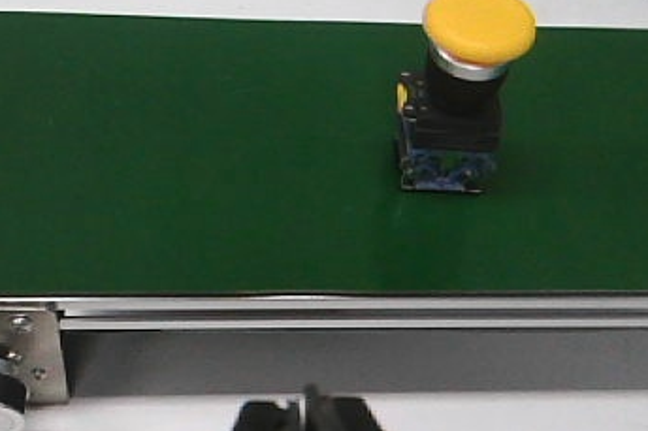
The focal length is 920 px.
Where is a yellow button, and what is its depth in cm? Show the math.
Position in the image: (481, 25)
Edges: (424, 15), (533, 33)
Size in pixels = sqrt((533 - 424)**2 + (33 - 15)**2) = 110 px
Physical size ~ 3.7 cm
Depth = focal length * physical size / size in pixels = 920 * 3.7 / 110 = 30.9 cm
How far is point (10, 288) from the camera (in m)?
0.31
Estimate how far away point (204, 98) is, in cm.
37.8
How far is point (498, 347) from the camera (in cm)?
40.0
